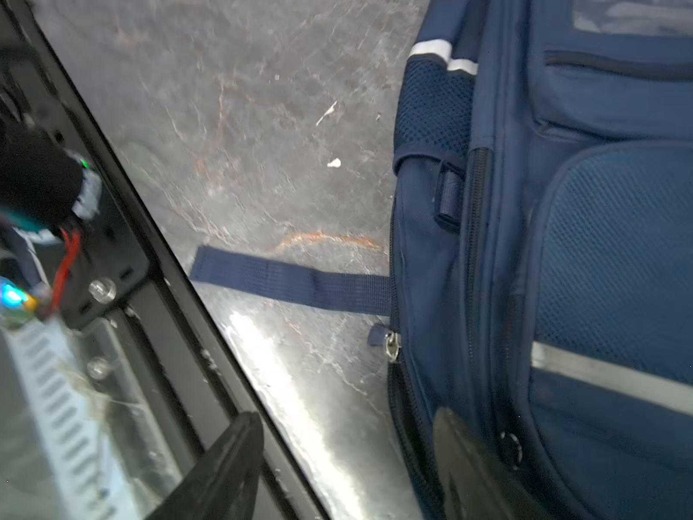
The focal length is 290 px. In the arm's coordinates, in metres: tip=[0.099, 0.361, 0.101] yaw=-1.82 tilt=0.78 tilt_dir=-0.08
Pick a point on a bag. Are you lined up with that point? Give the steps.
Bag: at (576, 289)
Where the gripper would land if it went straight down: (368, 390)
Gap right in the image ≈ 0.097 m
Gap up in the image ≈ 0.045 m
Image right, in the arm's axes = (cos(yaw), sin(yaw)) = (cos(-1.82), sin(-1.82)) = (-0.247, -0.969)
Image up, in the arm's axes = (-sin(yaw), cos(yaw)) = (0.969, -0.247)
Move = gap right × image right + gap up × image up = 0.097 × (-0.247, -0.969) + 0.045 × (0.969, -0.247) = (0.020, -0.105) m
Goal = tip + move = (0.099, 0.361) + (0.020, -0.105) = (0.119, 0.256) m
Length of the move = √(0.020² + (-0.105)²) = 0.107 m
Lined up (within 0.02 m)? 0.107 ≥ 0.02, so no
